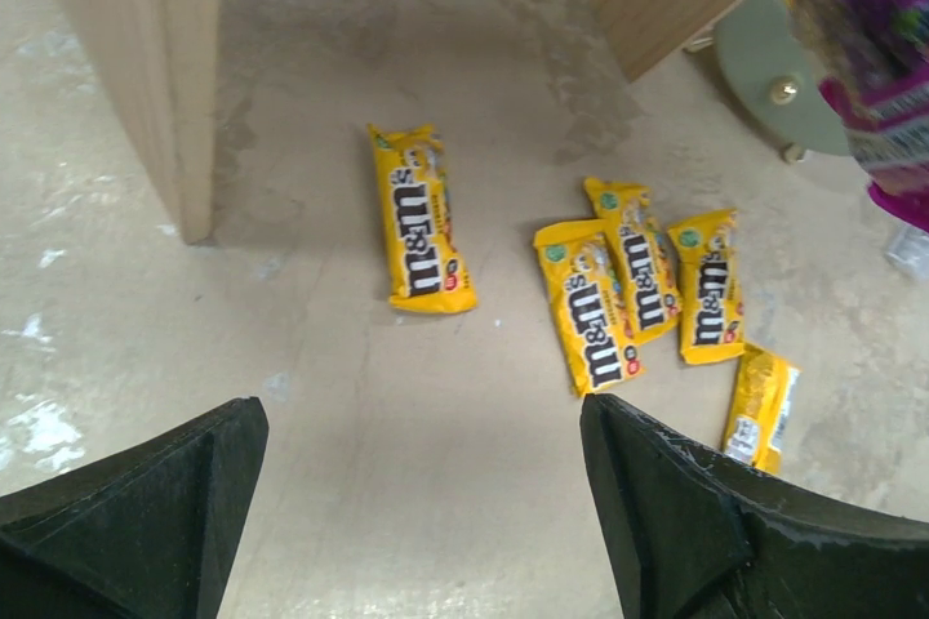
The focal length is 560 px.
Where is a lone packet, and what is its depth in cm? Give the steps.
Location: (421, 219)
Endpoints: (411, 130), (435, 313)
Size in pixels = √((435 - 411)² + (313 - 130)²) = 185 px
True size ≈ 11.8 cm
Distance from the camera = focal length × true size / size in pixels = 560 × 11.8 / 185 = 35.7 cm
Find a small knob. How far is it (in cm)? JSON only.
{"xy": [782, 90], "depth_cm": 46.7}
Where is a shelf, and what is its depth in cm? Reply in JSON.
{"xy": [163, 103], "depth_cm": 18.3}
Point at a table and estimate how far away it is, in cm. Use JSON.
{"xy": [53, 323], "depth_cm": 27.8}
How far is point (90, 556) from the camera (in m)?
0.076
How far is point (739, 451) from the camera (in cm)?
43.6
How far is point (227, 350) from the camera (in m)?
0.310
